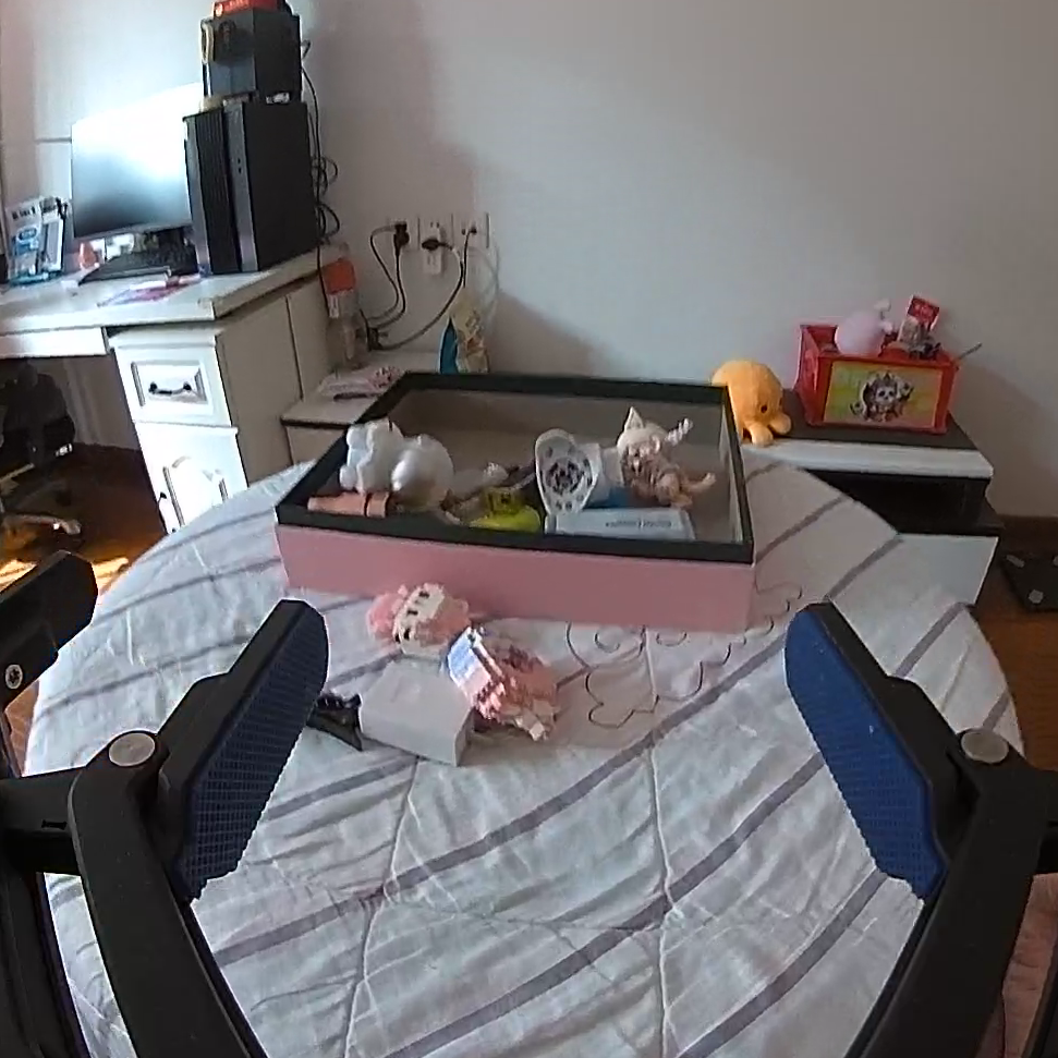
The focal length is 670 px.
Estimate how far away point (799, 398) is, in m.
1.432
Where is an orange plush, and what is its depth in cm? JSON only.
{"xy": [755, 389], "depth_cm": 125.0}
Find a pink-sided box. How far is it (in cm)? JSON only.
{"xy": [694, 585], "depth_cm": 34.8}
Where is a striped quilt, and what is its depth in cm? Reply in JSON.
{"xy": [640, 906], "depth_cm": 20.8}
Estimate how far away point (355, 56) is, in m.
1.371
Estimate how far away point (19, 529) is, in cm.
161.0
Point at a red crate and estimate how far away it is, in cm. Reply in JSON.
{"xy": [894, 393], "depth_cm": 127.0}
